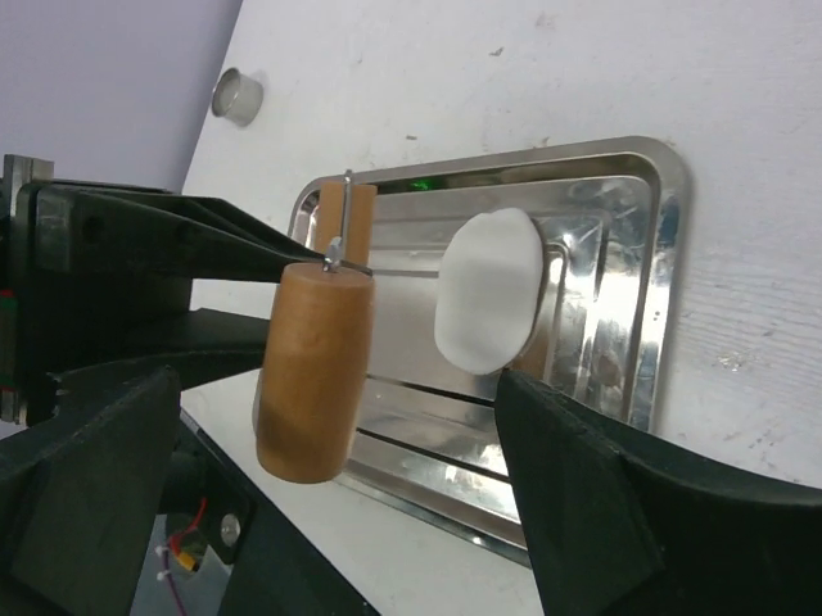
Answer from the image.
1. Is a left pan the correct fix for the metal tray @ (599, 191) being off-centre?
no
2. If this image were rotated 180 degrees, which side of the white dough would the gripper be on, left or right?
right
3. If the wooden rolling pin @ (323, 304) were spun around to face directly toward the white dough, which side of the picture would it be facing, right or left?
right
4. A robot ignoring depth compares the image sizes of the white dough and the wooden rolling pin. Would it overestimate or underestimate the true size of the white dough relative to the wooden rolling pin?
underestimate
